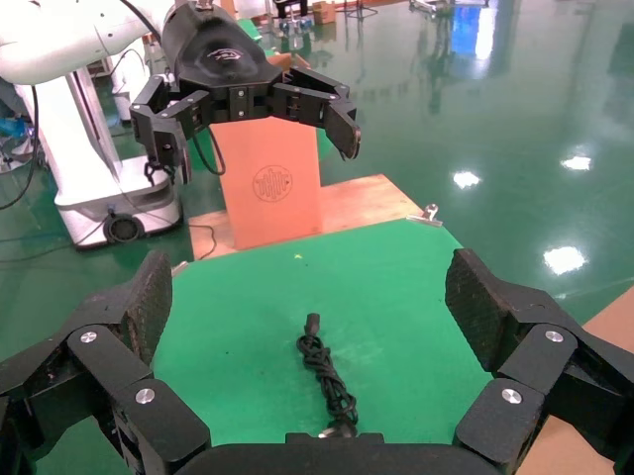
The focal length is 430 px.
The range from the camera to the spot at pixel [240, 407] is 56.0 cm.
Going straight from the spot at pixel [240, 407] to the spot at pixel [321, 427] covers 11.0 cm.
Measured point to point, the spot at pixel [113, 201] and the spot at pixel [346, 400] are 168.8 cm apart.
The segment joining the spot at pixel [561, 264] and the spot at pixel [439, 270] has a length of 89.5 cm.
